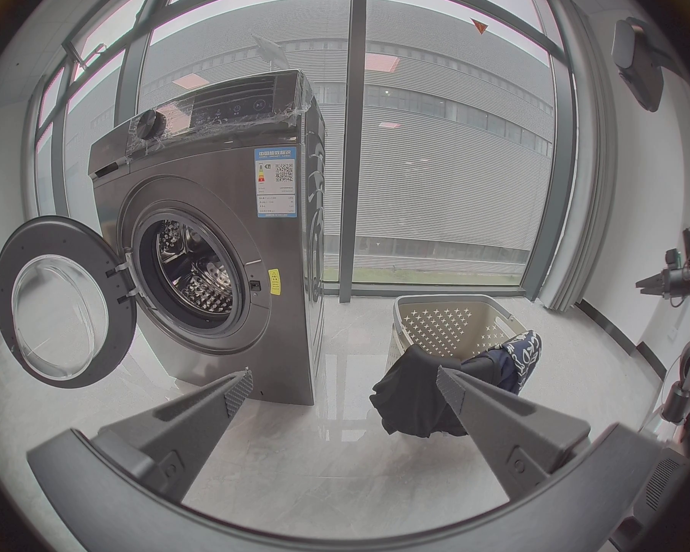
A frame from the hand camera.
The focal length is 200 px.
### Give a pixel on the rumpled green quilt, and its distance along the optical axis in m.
rumpled green quilt not found

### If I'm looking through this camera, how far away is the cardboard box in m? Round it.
cardboard box not found

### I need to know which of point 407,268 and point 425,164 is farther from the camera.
point 407,268

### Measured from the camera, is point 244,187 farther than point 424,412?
no

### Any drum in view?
yes

